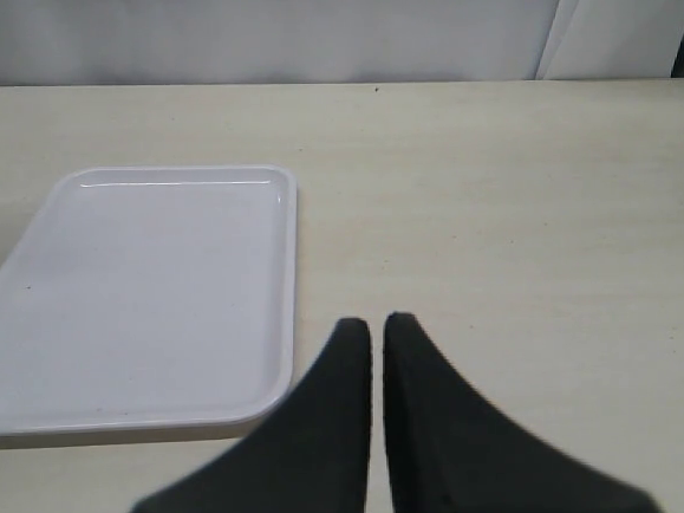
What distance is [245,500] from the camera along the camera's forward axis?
0.186ft

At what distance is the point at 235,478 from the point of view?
0.063 m

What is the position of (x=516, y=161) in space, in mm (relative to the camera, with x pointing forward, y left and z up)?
(546, -166, 90)

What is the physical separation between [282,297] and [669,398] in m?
0.237

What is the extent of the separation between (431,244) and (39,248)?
28.9cm

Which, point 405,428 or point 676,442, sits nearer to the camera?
point 405,428

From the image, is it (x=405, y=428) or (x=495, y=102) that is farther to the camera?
(x=495, y=102)

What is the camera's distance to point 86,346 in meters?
0.362

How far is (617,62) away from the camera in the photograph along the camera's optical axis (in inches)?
27.29

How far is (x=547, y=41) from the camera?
68.0 centimetres

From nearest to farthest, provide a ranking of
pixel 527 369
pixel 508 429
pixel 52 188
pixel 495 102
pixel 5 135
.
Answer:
pixel 508 429, pixel 527 369, pixel 52 188, pixel 5 135, pixel 495 102

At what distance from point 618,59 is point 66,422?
2.262 feet

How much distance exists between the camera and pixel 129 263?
42.2 cm

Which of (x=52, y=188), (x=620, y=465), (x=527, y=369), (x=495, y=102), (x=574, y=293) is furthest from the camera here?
(x=495, y=102)

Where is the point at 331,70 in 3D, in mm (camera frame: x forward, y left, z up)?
(691, 13, 224)

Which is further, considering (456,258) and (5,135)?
(5,135)

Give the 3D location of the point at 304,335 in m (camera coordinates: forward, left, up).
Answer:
(0.370, 0.024, -0.049)

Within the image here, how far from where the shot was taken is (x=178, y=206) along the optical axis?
479 millimetres

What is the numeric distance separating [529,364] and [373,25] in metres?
0.455

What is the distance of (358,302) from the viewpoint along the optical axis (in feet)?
1.288

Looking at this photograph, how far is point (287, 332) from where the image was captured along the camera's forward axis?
1.190ft

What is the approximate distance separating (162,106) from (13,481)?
1.418 feet

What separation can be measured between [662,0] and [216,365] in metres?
0.633
